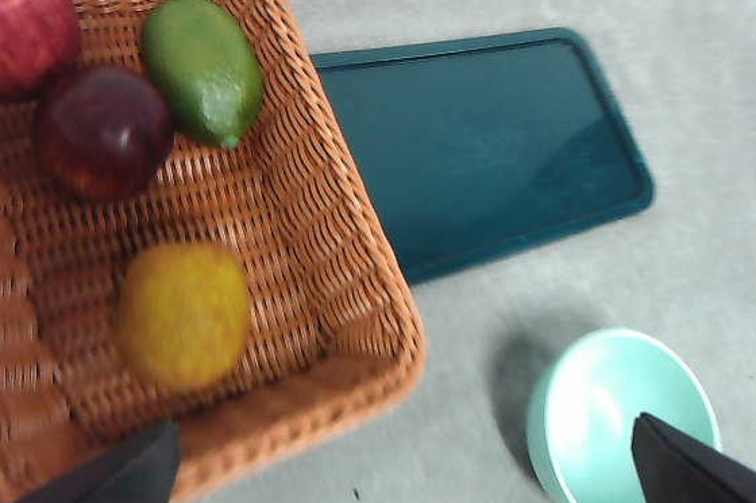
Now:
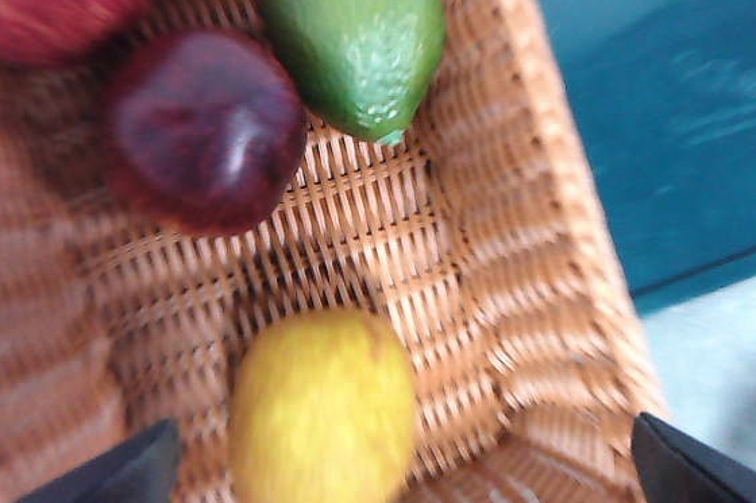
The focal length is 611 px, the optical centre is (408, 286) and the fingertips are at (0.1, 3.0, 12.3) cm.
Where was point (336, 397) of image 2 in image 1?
[189, 278]
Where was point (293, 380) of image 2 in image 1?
[160, 267]
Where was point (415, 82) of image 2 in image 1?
[242, 106]
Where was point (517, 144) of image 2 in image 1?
[311, 147]
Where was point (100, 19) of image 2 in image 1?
[45, 61]
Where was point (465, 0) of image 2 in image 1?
[274, 69]
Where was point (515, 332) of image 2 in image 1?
[326, 277]
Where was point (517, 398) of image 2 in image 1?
[331, 326]
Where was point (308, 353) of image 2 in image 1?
[170, 253]
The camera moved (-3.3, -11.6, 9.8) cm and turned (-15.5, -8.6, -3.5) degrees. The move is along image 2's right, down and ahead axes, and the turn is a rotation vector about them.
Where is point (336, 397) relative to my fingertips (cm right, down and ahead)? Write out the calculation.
In image 1: (189, 278)
Lens distortion: small
Without the rotation = (189, 278) rotated by (15.5, 8.6, 3.5) degrees = (287, 101)
Parallax in y = 101 − 397 = -296 px
Pixels from centre = 101 − 286 = -185 px
Depth = (focal length × move down − pixels from centre × move ahead) / parallax = (611 × (-11.6) − (-185) × 9.8) / (-296) = (-7087.6 − (-1813)) / (-296) = -5274.6 / (-296) = 17.8 cm
Right of the camera = (x − centre x) × depth / focal length = (336 − 408) × 17.8 / 611 = -2.1 cm
Down from the camera = (y − centre y) × depth / focal length = (397 − 286) × 17.8 / 611 = 3.2 cm
From the fingertips = (right, down, depth) − fingertips = (-2.1, 3.2, 17.8) − (0.1, 3.0, 12.3) = (-2.2, 0.2, 5.5) cm
Between the fingers? no
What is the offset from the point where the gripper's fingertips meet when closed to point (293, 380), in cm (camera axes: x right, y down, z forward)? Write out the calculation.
In image 1: (160, 267)
Lens distortion: small
Without the rotation = (160, 267) rotated by (15.5, 8.6, 3.5) degrees = (259, 88)
Parallax in y = 88 − 380 = -292 px
Pixels from centre = 88 − 286 = -198 px
Depth = (focal length × move down − pixels from centre × move ahead) / parallax = (611 × (-11.6) − (-198) × 9.8) / (-292) = (-7087.6 − (-1940.4)) / (-292) = -5147.2 / (-292) = 17.6 cm
Right of the camera = (x − centre x) × depth / focal length = (293 − 408) × 17.6 / 611 = -3.3 cm
Down from the camera = (y − centre y) × depth / focal length = (380 − 286) × 17.6 / 611 = 2.7 cm
From the fingertips = (right, down, depth) − fingertips = (-3.3, 2.7, 17.6) − (0.1, 3.0, 12.3) = (-3.4, -0.3, 5.3) cm
Between the fingers? no
